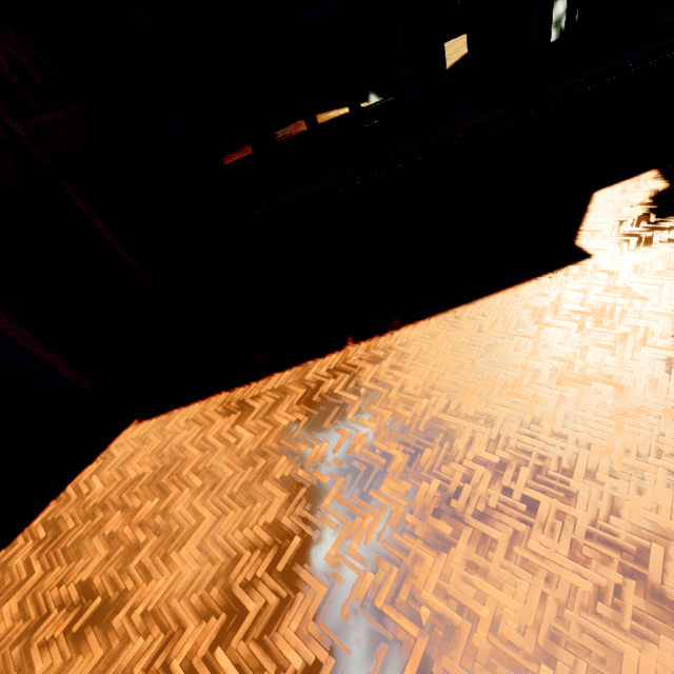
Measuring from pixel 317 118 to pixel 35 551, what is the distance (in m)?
12.7

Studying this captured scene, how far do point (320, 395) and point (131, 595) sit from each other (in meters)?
3.15

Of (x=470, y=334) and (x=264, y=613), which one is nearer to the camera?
(x=264, y=613)

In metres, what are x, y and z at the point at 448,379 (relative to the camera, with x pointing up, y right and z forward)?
(-0.56, 1.46, 4.43)

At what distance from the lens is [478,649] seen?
2.63 meters

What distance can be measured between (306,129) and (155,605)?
496 inches

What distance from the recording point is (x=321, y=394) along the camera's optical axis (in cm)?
496

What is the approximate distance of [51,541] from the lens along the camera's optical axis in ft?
15.4

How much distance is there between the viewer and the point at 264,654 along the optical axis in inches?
120

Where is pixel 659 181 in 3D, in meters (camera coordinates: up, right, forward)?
(2.68, 5.58, 5.82)

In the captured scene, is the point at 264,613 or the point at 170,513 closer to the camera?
the point at 264,613

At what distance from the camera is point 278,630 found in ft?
10.3

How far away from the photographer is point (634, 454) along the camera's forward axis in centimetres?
319

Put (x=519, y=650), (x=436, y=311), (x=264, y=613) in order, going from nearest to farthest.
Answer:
1. (x=519, y=650)
2. (x=264, y=613)
3. (x=436, y=311)

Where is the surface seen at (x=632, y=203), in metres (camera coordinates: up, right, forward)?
(2.24, 4.96, 5.66)

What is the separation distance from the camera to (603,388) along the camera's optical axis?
3.71 metres

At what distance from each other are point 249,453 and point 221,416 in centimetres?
96

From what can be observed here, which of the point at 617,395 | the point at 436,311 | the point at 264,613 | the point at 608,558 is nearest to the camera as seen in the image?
the point at 608,558

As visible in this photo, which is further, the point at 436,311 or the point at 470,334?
the point at 436,311

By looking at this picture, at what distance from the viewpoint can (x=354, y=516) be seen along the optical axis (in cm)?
362

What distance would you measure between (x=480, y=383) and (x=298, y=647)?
329 centimetres

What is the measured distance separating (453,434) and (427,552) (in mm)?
1255

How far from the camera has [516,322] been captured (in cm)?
471
